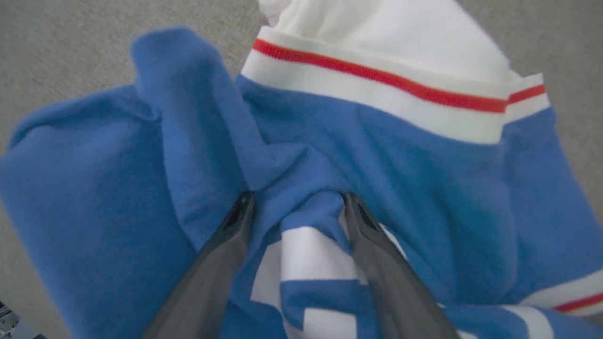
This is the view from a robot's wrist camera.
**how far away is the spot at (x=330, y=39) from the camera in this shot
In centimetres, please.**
about 9.0 cm

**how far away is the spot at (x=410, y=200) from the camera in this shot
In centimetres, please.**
about 9.6 cm

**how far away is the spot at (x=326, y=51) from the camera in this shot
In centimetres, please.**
about 9.1 cm

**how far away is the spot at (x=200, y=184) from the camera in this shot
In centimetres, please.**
about 8.9 cm

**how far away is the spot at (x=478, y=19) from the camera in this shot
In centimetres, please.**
about 11.8 cm

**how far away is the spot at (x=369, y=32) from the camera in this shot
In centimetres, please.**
about 8.9 cm

